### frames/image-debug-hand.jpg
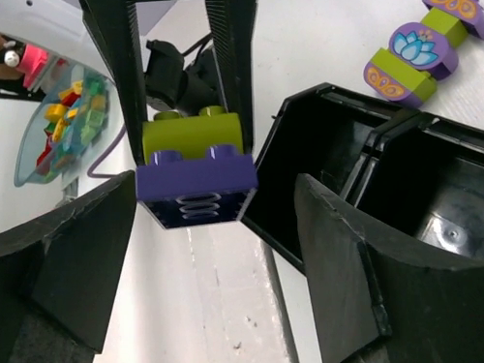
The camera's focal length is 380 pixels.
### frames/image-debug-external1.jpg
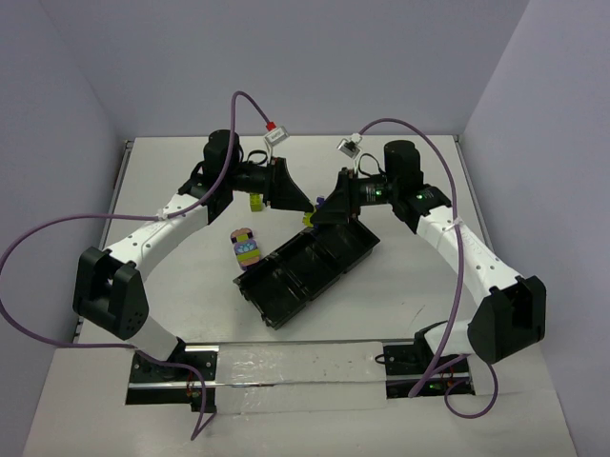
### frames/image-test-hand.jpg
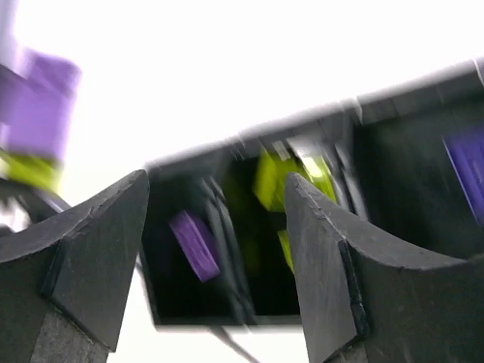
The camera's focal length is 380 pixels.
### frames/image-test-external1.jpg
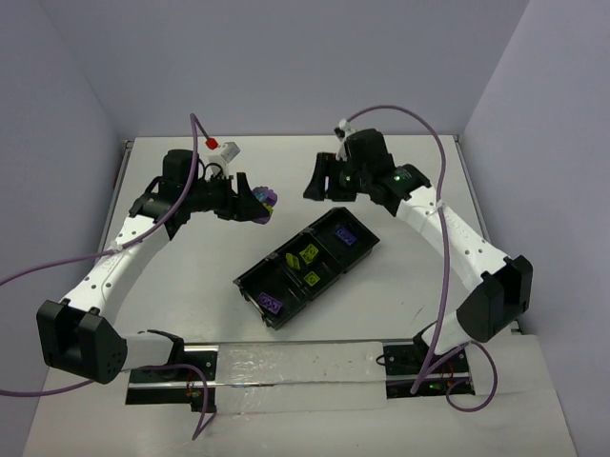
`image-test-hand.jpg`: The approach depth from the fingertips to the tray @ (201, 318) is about 1.2cm.
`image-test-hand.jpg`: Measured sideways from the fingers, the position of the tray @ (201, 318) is 2.0cm left.
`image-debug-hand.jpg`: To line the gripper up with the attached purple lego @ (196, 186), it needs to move 0.3cm left.
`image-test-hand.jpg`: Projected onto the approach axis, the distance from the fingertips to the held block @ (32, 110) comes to 4.0cm.
